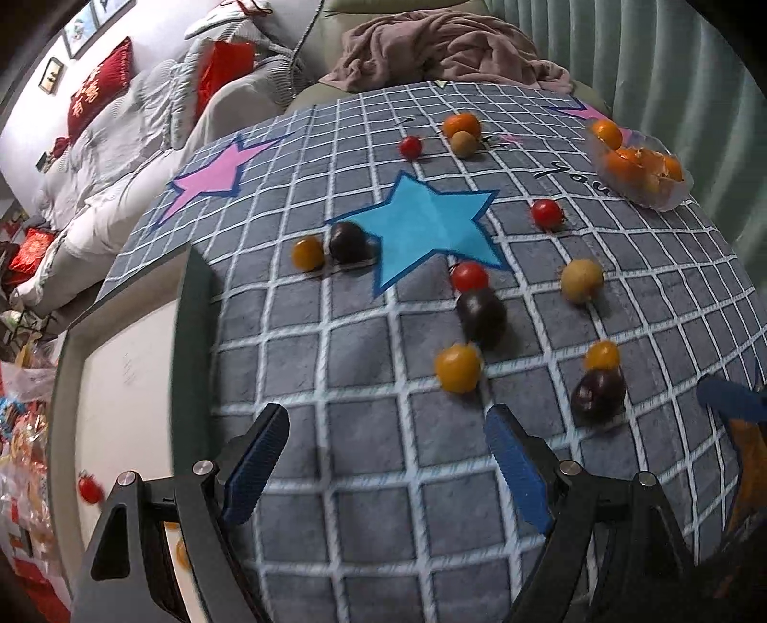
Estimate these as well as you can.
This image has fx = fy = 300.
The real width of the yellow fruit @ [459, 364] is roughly 0.8 inches.
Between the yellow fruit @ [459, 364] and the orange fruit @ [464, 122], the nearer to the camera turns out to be the yellow fruit.
